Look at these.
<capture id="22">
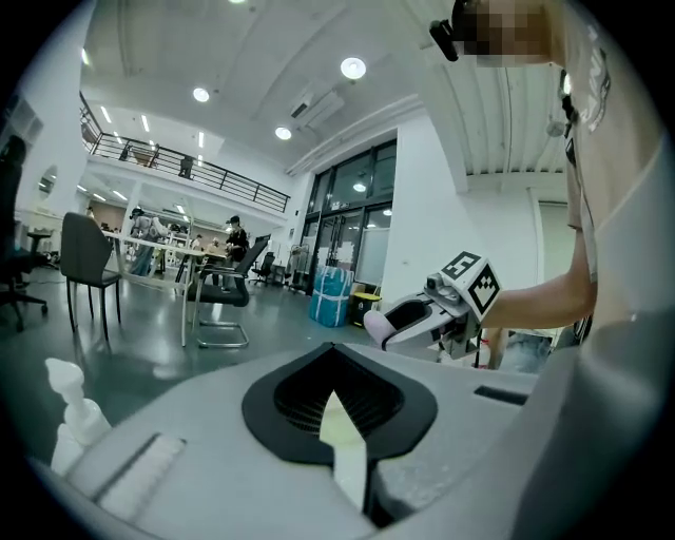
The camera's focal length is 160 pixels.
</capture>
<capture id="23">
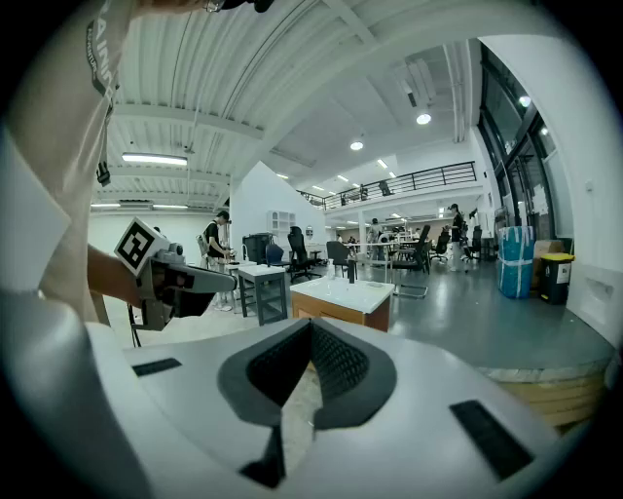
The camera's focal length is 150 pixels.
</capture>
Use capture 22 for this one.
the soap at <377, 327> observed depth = 0.7 ft
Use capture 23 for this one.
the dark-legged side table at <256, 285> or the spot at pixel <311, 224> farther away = the spot at pixel <311, 224>
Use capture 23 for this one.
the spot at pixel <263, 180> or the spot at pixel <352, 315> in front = the spot at pixel <352, 315>
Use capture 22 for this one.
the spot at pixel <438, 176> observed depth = 7.5 ft
